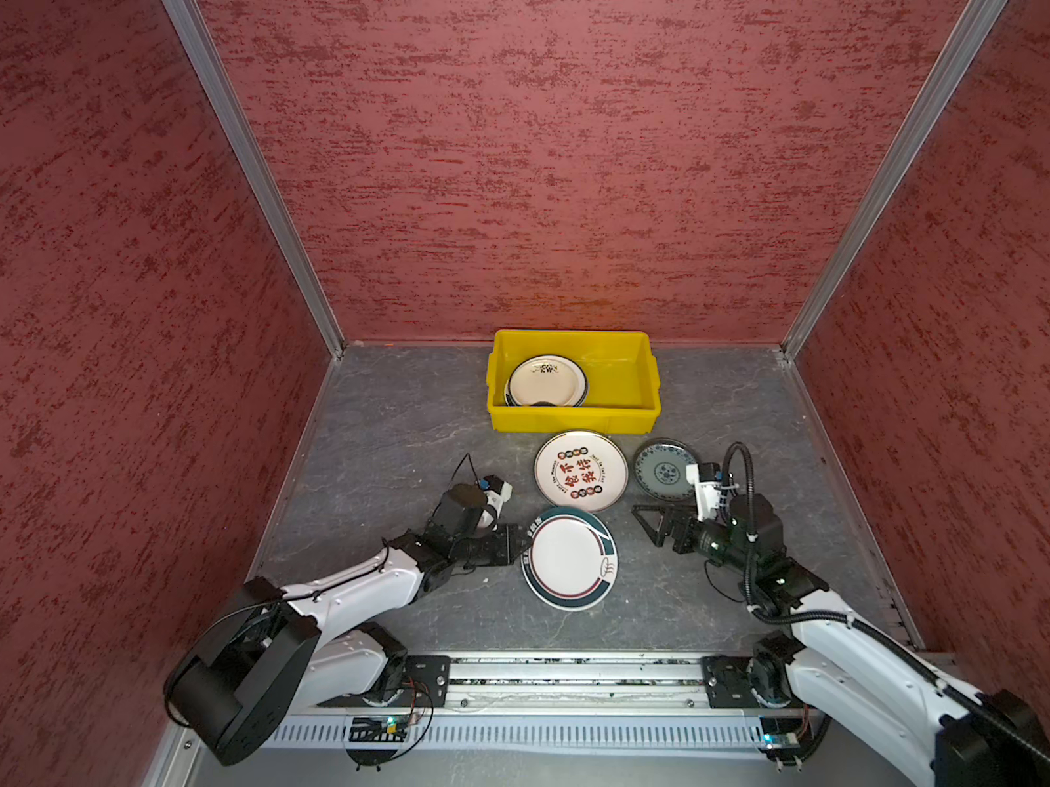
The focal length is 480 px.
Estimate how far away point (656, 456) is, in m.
1.034
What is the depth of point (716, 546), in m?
0.713
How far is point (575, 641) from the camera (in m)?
0.795
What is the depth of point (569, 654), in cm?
78.6
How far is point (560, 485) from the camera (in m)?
0.981
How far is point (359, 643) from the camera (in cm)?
61.9
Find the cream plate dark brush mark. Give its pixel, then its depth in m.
(537, 380), 1.112 m
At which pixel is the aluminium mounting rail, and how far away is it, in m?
(457, 704), 0.734 m
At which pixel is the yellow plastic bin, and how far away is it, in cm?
(623, 379), 115.0 cm
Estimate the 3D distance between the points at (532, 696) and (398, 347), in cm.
85.7
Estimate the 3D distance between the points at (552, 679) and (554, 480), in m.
0.355
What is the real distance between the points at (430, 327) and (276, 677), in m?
0.931
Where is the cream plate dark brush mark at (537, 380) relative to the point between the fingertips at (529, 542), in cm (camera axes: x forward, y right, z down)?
25.5, 0.9, -29.8
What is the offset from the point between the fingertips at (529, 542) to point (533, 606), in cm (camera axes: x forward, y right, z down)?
-2.7, 0.7, 10.5
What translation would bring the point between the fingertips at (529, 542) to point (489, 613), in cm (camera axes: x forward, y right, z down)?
-3.1, -6.9, 11.4
